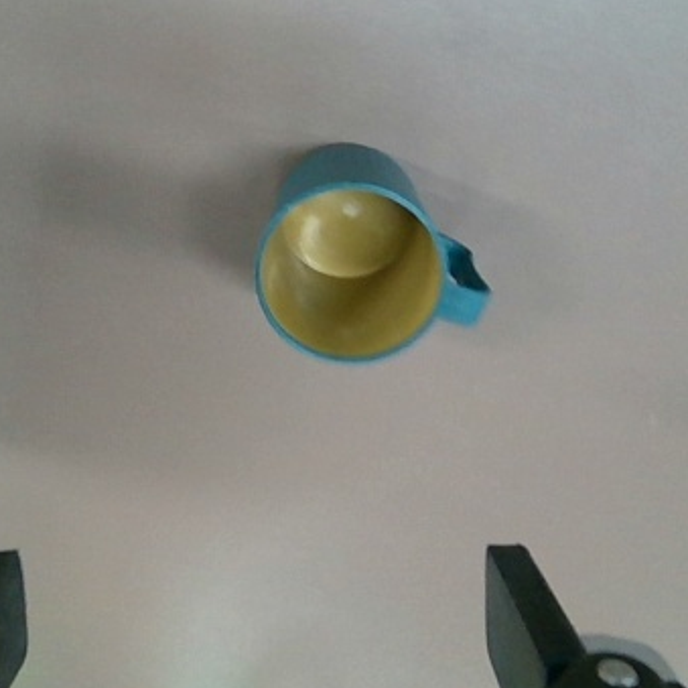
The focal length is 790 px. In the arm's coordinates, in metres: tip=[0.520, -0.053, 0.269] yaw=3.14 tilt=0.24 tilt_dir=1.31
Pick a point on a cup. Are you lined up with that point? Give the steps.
Cup: at (354, 285)
Going straight down, the gripper lands at: (312, 217)
Gap right in the picture: about 0.022 m
Gap up in the picture: about -0.034 m
Picture right, in the arm's axes = (cos(yaw), sin(yaw)) = (cos(3.14), sin(3.14)) = (-1.000, 0.002)
Picture up, in the arm's axes = (-sin(yaw), cos(yaw)) = (-0.002, -1.000)
Move = gap right * picture right + gap up * picture up = 0.022 * (-1.000, 0.002) + (-0.034) * (-0.002, -1.000) = (-0.022, 0.034) m
New position = tip + move = (0.520, -0.053) + (-0.022, 0.034) = (0.498, -0.019) m
Length of the move = sqrt((-0.022)^2 + 0.034^2) = 0.040 m
Lined up (within 0.02 m)? 0.040 >= 0.02, so no
